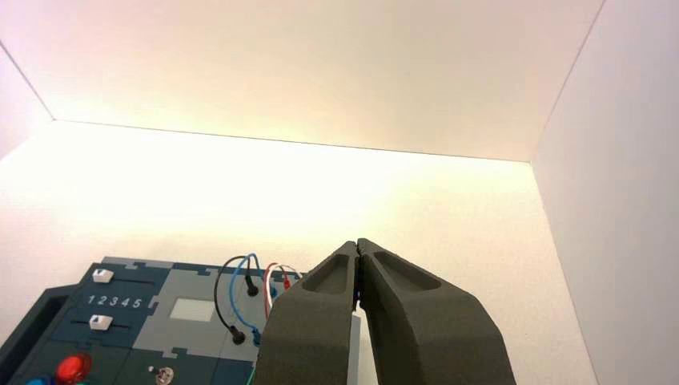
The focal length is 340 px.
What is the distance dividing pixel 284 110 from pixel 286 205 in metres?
0.212

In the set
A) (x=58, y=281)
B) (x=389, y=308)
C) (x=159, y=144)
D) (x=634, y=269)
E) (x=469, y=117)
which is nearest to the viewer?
(x=389, y=308)

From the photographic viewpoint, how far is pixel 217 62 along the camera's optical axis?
0.660 m

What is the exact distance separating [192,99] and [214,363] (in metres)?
0.564

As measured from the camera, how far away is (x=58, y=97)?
800mm

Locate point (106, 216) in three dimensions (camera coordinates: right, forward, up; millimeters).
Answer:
(-425, 622, -49)

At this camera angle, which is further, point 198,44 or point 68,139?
point 68,139

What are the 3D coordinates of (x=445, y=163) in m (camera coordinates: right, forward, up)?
(0.219, 0.693, 0.055)

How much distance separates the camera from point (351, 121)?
69.6 cm

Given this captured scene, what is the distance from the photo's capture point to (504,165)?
0.682 meters

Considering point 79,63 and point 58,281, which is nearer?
point 58,281

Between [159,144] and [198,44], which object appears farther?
[159,144]

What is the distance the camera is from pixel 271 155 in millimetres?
730

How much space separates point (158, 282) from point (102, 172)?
1.393 feet

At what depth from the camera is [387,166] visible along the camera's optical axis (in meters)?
0.692

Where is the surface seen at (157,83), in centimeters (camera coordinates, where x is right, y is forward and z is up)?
(-38.4, 71.9, 22.8)

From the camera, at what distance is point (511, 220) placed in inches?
23.00

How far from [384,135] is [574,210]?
1.166 ft

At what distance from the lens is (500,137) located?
0.658 m

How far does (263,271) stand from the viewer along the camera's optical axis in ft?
1.426

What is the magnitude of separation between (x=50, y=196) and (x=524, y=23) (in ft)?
2.979

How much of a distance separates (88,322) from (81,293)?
44 millimetres

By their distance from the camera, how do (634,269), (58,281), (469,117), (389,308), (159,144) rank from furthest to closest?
1. (159,144)
2. (469,117)
3. (58,281)
4. (634,269)
5. (389,308)
